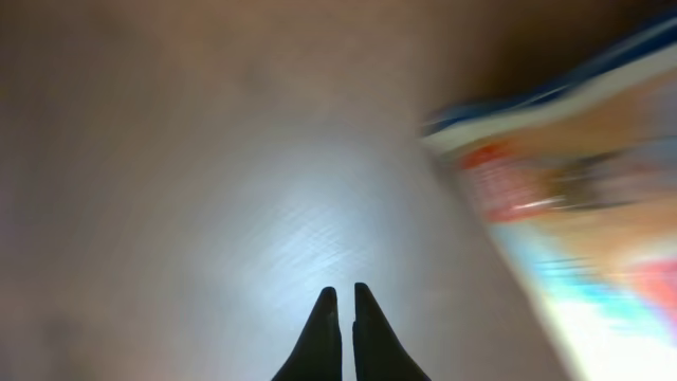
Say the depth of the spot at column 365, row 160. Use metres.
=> About 0.156 m from the camera.
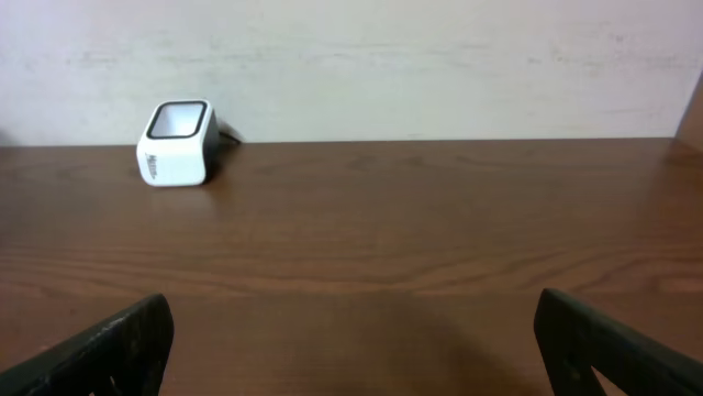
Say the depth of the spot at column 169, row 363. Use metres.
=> About 0.088 m from the camera.
